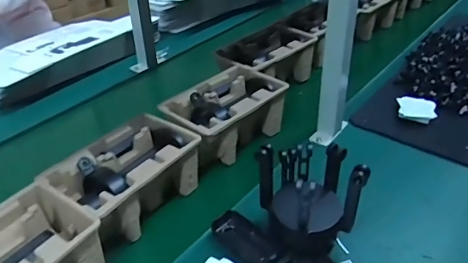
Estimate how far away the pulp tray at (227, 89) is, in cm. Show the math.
Edges: (198, 149), (289, 85)
True span: about 21.7 cm
Span in pixels = sqrt((289 - 198)^2 + (149 - 85)^2) = 111 px
Focal length: about 430 px
Distance = focal length * true span / span in pixels = 430 * 21.7 / 111 = 84.1 cm
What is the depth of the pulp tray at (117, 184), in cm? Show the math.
Edges: (99, 229), (201, 139)
True span: about 22.0 cm
Span in pixels = sqrt((201 - 99)^2 + (229 - 139)^2) = 136 px
Distance = focal length * true span / span in pixels = 430 * 22.0 / 136 = 69.6 cm
